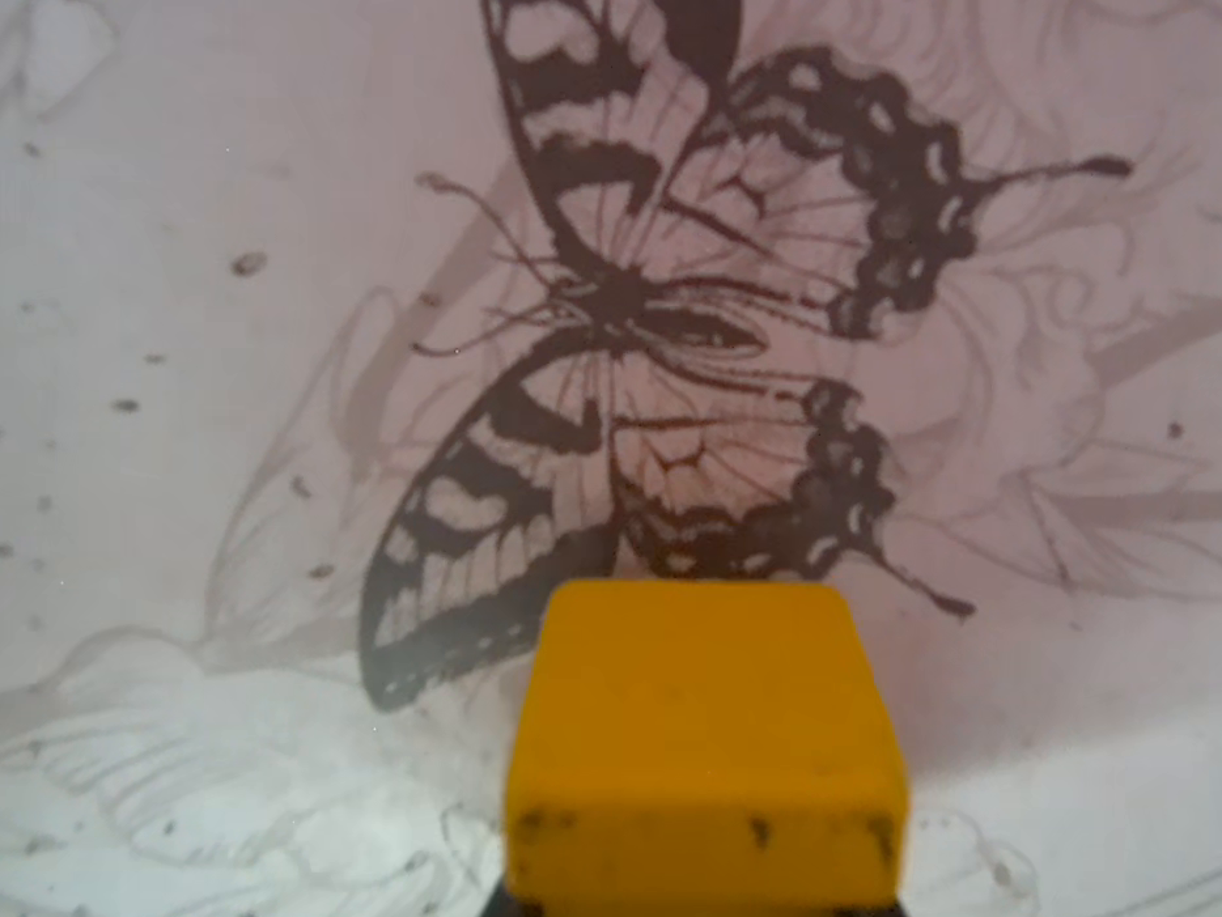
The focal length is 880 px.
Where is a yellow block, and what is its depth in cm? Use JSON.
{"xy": [711, 772], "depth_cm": 7.4}
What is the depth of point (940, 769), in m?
0.103
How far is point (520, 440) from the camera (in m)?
0.091
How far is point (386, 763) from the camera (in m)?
0.101
